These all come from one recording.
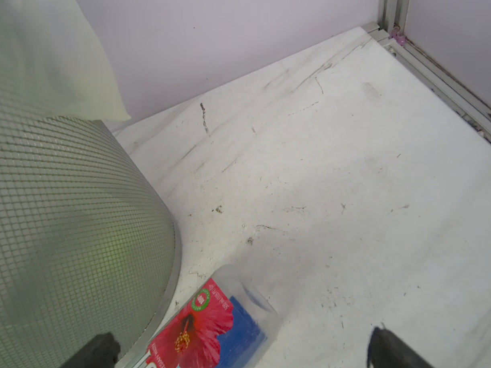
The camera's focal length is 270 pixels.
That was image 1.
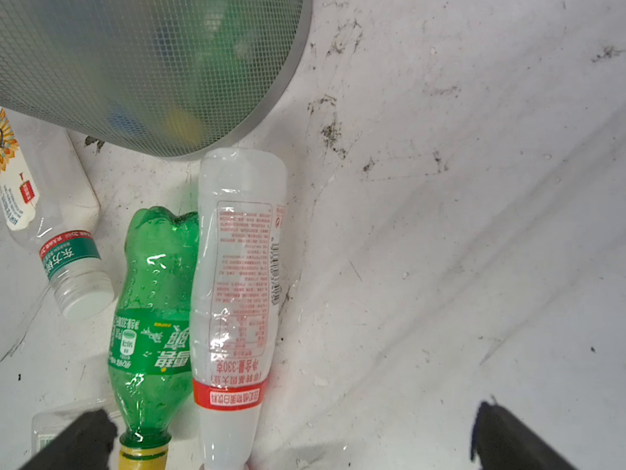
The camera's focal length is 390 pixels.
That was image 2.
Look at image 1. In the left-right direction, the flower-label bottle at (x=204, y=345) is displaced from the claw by 25 millimeters to the left.
